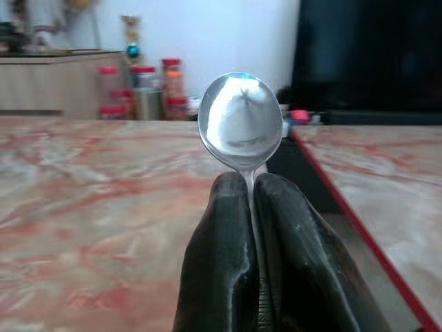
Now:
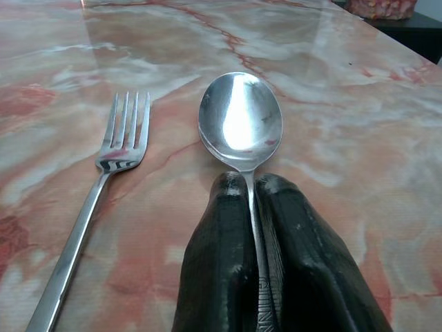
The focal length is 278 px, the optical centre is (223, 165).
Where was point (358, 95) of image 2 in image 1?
out of view
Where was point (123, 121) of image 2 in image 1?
out of view
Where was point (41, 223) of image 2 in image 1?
out of view
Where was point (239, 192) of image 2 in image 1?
on the gripper
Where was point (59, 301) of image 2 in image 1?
out of view
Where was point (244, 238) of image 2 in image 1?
on the gripper
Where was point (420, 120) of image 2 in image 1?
out of view
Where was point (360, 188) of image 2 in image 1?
out of view
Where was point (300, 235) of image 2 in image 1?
on the gripper
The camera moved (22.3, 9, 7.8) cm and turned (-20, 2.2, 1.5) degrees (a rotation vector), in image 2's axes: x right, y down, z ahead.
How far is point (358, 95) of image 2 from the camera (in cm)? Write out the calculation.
In image 1: out of view, so can't triangulate
Estimated depth ≈ 20.3 cm
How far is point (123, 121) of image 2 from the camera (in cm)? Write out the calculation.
In image 1: out of view, so can't triangulate
Estimated depth ≈ 16.0 cm
